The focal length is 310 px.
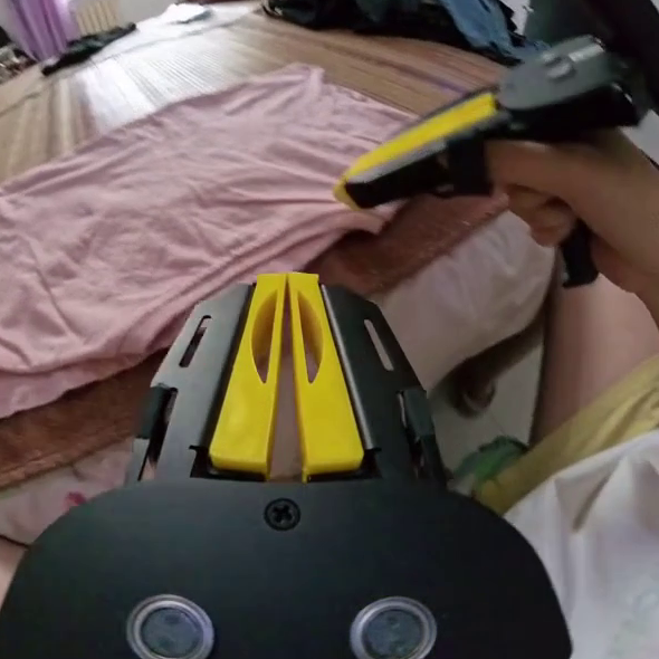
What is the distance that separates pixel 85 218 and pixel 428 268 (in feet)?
2.077

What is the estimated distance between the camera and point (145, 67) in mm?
881

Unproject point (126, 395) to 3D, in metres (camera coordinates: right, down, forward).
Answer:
(-0.249, 0.093, 0.339)

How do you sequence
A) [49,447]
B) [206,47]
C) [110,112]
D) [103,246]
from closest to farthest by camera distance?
[49,447] → [103,246] → [110,112] → [206,47]

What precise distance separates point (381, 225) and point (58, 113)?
132.4 cm

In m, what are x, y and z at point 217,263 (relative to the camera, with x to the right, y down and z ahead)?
(-0.166, -0.097, 0.435)

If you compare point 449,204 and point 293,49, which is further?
point 293,49

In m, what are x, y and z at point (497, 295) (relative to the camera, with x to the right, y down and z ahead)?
(0.309, -0.052, 0.534)

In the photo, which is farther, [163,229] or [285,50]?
[285,50]

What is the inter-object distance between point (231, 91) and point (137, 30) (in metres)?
2.052

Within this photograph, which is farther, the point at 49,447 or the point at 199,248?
the point at 199,248

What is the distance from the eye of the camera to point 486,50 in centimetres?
89.5

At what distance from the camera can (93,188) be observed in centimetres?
50.3

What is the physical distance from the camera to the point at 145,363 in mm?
362

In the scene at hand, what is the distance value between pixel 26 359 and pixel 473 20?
1875 mm

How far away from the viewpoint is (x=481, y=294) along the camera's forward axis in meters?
0.517

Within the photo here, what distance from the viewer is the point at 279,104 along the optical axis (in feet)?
2.188

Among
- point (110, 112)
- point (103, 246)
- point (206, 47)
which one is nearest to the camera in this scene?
point (103, 246)

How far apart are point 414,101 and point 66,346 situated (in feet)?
3.147

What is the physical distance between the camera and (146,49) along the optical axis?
1.024m

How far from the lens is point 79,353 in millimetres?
333

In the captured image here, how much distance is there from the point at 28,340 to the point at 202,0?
3075mm

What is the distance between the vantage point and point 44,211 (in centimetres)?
45.9
